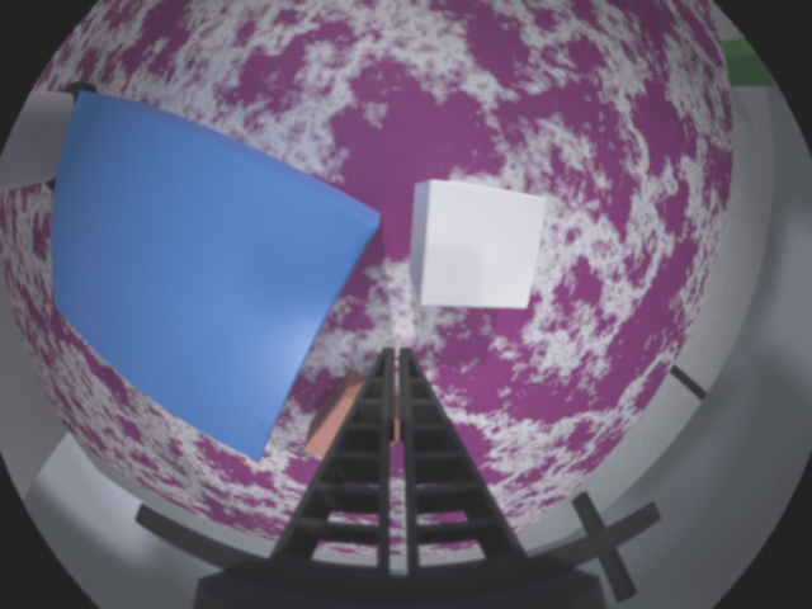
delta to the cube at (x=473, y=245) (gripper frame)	1.0in to the right, 1.6in up and 0.4in forward.
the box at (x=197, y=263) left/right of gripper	Left.
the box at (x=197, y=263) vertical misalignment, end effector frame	1.7in up.
